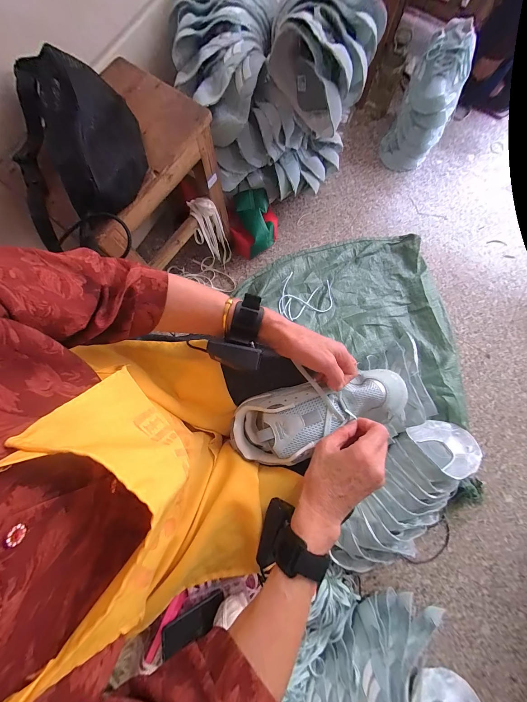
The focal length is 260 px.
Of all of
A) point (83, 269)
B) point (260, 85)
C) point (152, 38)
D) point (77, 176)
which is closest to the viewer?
point (83, 269)

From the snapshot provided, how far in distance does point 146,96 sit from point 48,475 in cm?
63.7

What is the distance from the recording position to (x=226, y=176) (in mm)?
724

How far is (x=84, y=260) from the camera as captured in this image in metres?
0.256

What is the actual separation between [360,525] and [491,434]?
480 millimetres

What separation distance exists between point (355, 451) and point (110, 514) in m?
0.249

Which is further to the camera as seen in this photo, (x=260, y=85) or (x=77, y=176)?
(x=260, y=85)

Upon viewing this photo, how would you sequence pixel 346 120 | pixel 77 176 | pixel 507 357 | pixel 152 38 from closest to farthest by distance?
pixel 77 176 < pixel 152 38 < pixel 507 357 < pixel 346 120

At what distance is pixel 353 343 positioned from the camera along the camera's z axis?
2.669ft

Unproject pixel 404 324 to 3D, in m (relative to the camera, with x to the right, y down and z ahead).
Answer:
(0.442, -0.084, 0.806)

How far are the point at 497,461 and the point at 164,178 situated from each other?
3.534ft

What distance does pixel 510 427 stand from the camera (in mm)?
735

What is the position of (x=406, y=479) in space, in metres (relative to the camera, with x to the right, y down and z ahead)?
(0.342, 0.306, 0.613)

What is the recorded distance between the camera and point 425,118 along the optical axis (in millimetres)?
754

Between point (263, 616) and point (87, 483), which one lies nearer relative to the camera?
point (87, 483)

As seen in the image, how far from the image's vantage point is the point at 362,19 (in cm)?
46.3

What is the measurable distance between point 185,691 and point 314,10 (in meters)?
0.956

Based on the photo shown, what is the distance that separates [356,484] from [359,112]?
123.5 cm

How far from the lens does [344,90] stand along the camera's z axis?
0.503m

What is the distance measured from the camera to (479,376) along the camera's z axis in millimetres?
770

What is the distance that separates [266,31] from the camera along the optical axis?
1.817ft

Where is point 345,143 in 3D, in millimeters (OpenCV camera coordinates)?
(305, -767, 949)

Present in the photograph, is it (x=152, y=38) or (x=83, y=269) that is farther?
(x=152, y=38)
